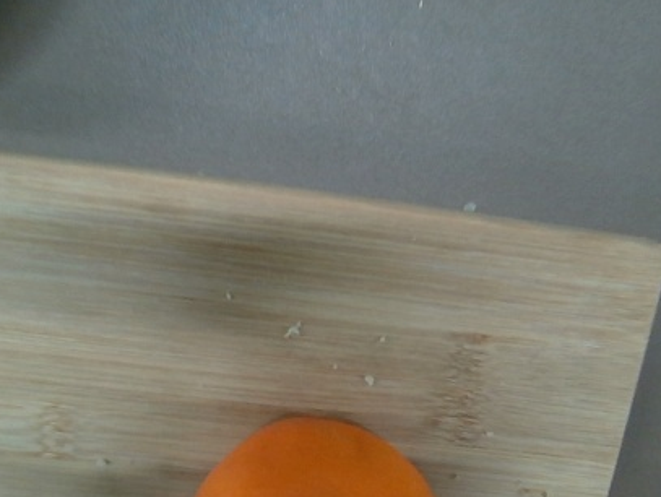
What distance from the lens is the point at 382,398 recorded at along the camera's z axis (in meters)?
0.19

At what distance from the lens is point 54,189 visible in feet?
0.57

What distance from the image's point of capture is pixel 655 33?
0.20 metres

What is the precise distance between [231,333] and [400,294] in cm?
5.1

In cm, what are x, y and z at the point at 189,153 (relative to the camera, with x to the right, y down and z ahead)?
(-4.2, -2.8, 19.1)

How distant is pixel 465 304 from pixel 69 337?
11.7 centimetres

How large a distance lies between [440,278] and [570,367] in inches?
1.99

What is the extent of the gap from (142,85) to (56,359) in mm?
85

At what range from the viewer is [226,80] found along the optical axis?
7.43 inches

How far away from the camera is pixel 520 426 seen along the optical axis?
19.4cm

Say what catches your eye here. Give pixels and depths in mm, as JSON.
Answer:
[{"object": "board", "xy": [200, 328], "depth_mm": 183}]

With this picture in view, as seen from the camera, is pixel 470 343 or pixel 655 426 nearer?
pixel 470 343

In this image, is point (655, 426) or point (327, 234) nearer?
point (327, 234)

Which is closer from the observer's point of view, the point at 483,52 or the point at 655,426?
the point at 483,52

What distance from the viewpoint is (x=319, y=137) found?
19.3cm

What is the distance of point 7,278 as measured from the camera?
17.7 centimetres

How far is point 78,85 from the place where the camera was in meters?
0.19

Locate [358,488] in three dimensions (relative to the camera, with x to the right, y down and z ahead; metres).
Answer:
(0.007, 0.059, 0.150)
